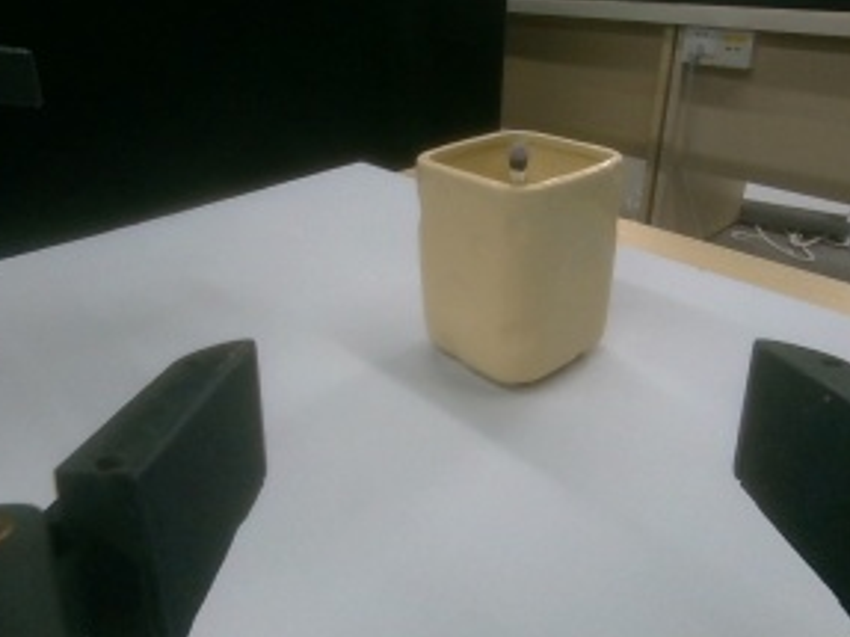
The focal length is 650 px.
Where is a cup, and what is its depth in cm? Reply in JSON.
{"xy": [519, 256], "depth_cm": 29.4}
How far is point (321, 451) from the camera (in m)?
0.30
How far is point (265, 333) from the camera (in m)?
0.40
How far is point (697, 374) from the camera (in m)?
0.35
